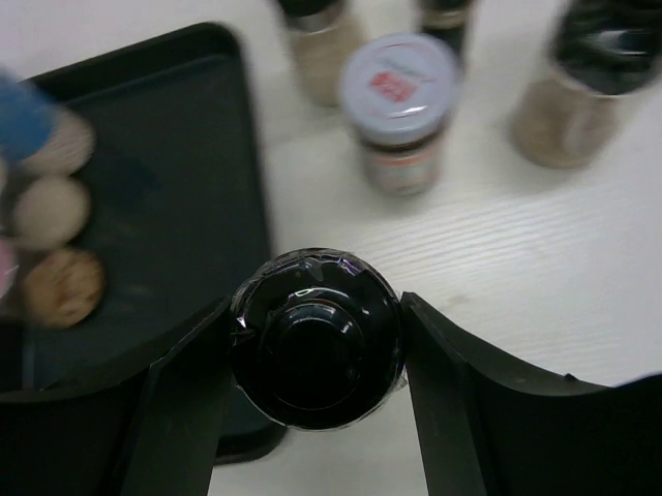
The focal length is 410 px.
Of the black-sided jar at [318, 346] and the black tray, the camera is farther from the black tray.
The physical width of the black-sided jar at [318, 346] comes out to 5.1 cm.
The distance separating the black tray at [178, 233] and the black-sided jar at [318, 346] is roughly 24.5 cm.
